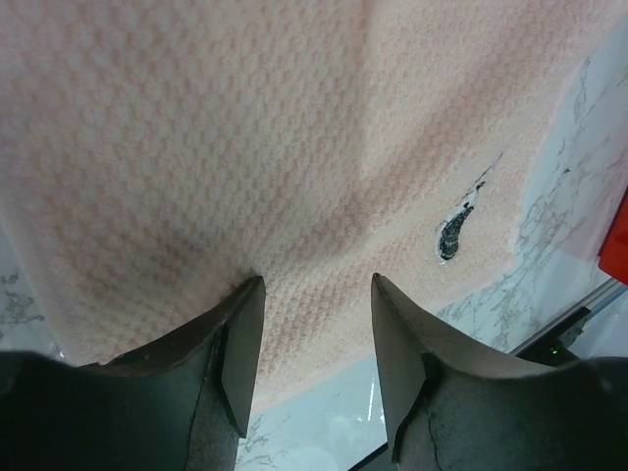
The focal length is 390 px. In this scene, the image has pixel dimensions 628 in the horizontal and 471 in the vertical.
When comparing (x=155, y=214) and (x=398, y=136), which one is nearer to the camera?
(x=155, y=214)

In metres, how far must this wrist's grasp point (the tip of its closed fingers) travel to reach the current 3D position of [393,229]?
0.049

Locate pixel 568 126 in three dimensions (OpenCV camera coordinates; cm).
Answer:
(15.3, -6.8, 23.3)

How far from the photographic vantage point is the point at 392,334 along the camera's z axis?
0.111m

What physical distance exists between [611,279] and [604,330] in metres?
0.227

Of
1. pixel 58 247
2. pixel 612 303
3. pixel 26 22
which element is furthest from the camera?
pixel 612 303

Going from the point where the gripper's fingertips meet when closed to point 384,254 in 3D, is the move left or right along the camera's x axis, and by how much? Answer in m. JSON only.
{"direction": "right", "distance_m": 0.032}

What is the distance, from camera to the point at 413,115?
150 mm

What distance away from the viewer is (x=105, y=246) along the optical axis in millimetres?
108

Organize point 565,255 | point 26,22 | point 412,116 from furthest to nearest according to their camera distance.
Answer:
1. point 565,255
2. point 412,116
3. point 26,22

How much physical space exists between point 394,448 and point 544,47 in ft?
0.564

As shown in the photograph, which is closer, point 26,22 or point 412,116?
point 26,22

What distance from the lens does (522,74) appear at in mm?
165

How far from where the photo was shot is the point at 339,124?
5.21 inches

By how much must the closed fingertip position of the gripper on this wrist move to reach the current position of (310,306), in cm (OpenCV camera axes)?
(-0.2, 1.2, 1.9)

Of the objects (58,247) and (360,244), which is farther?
(360,244)

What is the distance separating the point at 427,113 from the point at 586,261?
1.175 feet

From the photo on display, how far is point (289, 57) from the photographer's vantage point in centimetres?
11.2

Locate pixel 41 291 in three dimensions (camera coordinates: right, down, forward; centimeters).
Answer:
(-7.9, 1.5, 10.8)

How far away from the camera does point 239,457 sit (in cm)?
21.6

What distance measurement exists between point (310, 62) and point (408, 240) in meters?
0.102

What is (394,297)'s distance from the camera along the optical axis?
0.120 m

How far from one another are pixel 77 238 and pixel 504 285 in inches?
11.74

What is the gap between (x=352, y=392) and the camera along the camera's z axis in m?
0.253

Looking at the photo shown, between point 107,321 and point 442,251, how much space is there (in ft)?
0.532

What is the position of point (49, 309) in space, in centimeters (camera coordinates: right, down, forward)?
(-7.9, 2.1, 11.1)

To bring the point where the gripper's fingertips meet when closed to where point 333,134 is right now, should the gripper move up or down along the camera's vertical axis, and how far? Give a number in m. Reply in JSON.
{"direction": "up", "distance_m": 0.054}
